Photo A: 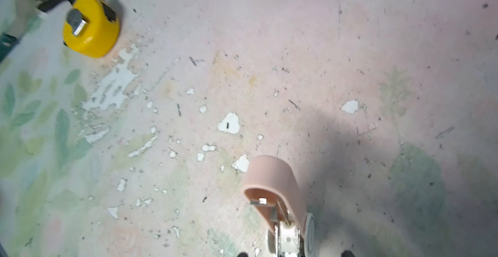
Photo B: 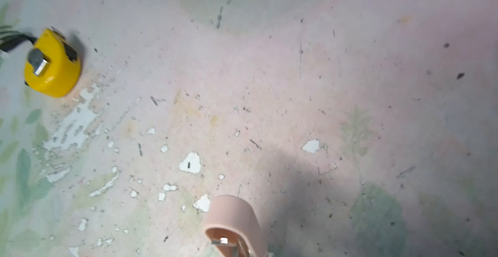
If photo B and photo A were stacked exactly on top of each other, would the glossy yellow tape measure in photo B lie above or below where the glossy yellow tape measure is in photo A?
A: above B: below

B

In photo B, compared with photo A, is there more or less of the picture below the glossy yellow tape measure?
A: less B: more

A

